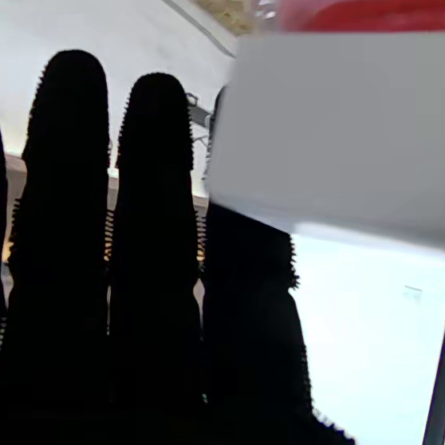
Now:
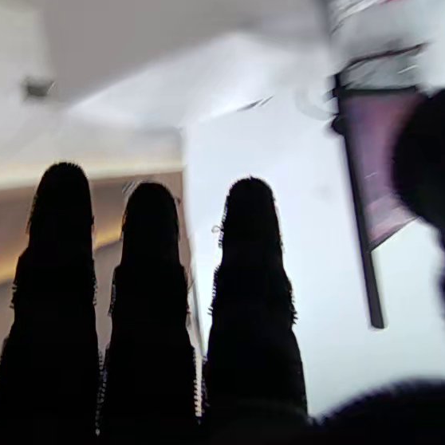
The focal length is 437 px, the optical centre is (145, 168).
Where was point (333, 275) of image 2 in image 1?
[395, 382]
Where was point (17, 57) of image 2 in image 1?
[153, 56]
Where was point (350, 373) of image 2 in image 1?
out of view
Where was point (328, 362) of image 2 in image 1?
out of view
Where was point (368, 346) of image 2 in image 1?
out of view
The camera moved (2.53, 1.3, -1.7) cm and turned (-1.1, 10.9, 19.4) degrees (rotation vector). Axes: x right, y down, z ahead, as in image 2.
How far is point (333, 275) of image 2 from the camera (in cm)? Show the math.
Same point in image 1: (395, 382)
Lens distortion: small
Without the rotation = (395, 382) rotated by (1.1, -10.9, -19.4) degrees = (342, 280)
Parallax in x = 342 - 333 = 9 px, too small to triangulate
Depth ≈ 140.8 cm
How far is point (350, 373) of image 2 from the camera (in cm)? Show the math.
Same point in image 1: out of view, so can't triangulate
Depth ≈ 134.3 cm
